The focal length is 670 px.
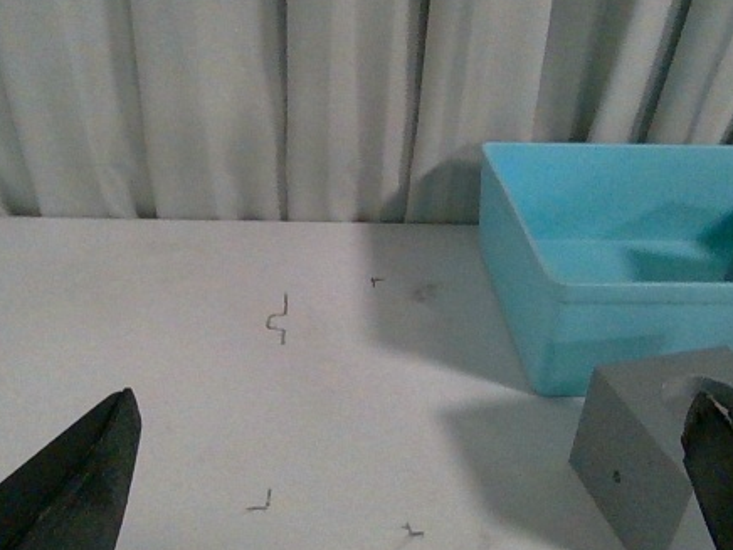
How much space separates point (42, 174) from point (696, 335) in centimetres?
58.0

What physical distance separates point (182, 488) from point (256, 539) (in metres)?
0.060

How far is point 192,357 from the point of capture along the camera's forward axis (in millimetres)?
509

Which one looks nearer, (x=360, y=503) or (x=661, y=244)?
(x=360, y=503)

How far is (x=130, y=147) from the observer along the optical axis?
2.092 ft

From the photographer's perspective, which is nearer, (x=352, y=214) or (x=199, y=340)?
(x=199, y=340)

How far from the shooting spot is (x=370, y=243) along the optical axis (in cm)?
65.4

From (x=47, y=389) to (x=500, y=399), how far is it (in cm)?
32.4

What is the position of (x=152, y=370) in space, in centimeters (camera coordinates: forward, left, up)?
(49.5, 16.0, -7.1)

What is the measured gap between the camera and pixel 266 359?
0.510 m

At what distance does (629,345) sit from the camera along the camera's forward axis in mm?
453

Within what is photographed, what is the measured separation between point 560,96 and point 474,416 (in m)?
0.325

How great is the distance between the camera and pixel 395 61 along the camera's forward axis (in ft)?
1.912

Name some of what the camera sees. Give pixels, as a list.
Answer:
- round-hole cube [674, 458]

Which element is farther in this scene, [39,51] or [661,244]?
[661,244]

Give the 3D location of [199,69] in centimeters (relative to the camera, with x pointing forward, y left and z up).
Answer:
(58.0, 14.7, 18.1)

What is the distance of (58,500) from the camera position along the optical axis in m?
0.075

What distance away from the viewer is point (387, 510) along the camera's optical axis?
15.74 inches
